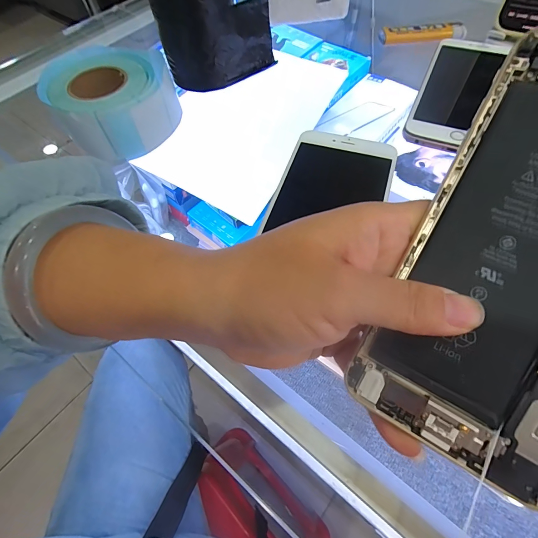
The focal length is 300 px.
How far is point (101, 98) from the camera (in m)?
0.226
